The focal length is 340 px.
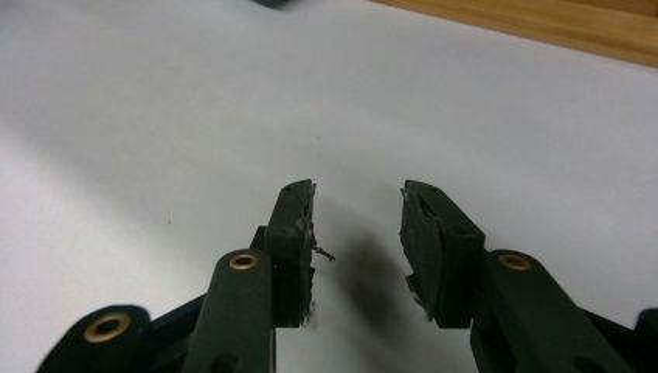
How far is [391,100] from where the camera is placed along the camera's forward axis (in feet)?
0.517

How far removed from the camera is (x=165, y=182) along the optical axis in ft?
0.488

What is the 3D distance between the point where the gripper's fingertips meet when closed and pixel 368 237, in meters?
0.019

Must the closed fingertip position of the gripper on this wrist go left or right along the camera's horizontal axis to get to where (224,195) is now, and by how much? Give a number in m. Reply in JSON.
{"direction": "left", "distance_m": 0.053}

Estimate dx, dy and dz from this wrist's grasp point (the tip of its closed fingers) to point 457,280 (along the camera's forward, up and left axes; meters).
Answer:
(-0.039, -0.014, -0.019)

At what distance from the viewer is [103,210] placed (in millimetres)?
145

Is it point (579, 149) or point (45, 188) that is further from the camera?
point (45, 188)

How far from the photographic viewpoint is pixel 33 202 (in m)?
0.152

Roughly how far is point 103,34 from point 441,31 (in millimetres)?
210

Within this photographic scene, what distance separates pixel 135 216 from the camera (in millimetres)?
141

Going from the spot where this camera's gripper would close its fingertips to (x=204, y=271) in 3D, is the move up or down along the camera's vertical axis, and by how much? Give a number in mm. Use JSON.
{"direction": "down", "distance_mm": 25}

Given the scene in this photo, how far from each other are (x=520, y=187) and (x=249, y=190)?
0.107m

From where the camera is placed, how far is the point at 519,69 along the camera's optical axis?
158mm

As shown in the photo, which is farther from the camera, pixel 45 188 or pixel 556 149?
pixel 45 188

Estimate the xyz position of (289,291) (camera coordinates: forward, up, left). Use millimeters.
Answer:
(68, -21, 8)

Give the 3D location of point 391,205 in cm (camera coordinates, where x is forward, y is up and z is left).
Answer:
(13.1, -0.8, -2.4)

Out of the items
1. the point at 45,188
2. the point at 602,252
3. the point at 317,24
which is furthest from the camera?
the point at 317,24

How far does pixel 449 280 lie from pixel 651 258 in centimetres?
8.8

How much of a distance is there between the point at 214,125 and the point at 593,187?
16.1 cm

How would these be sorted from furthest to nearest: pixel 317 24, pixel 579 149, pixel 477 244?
pixel 317 24, pixel 579 149, pixel 477 244

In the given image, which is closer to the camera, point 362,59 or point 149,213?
point 149,213

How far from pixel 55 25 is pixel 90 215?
0.562 feet

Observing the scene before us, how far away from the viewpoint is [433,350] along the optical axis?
4.10 inches

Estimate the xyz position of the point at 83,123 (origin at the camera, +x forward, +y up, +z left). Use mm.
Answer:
(176, 33, 129)

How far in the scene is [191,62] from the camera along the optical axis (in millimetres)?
189

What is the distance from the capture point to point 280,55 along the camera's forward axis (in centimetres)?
18.3
